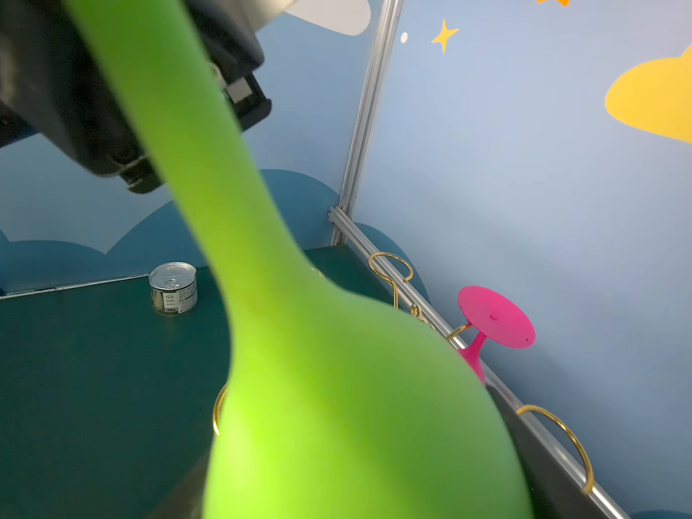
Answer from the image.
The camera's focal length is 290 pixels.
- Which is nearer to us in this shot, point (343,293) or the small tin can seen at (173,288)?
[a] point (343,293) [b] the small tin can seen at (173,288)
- a
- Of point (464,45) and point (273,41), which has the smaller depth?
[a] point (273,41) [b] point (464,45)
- b
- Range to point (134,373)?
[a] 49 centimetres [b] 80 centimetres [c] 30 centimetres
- a
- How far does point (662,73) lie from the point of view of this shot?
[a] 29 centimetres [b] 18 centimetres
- a
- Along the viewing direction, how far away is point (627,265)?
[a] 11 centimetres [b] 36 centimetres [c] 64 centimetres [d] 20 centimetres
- b
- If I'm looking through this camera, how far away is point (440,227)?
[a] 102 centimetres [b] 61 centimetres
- b
